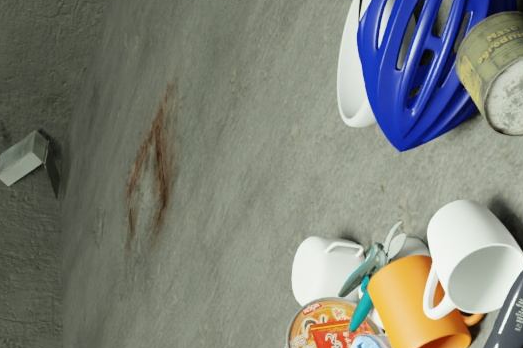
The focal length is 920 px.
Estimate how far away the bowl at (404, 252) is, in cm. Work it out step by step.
Opposite edges: (417, 236), (368, 319)
Real size across the view ≈ 11.0 cm
Size in pixels = √((417 − 368)² + (319 − 236)²) = 96 px
Distance = focal length × real size / size in pixels = 920 × 11.0 / 96 = 105.4 cm
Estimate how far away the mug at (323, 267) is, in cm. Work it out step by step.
Opposite edges: (292, 260), (364, 260)
Real size across the view ≈ 9.1 cm
Size in pixels = 364 − 292 = 72 px
Distance = focal length × real size / size in pixels = 920 × 9.1 / 72 = 116.3 cm
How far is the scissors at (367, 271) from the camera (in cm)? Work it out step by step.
Opposite edges: (406, 238), (348, 325)
Real size across the view ≈ 11.6 cm
Size in pixels = √((406 − 348)² + (325 − 238)²) = 105 px
Distance = focal length × real size / size in pixels = 920 × 11.6 / 105 = 101.6 cm
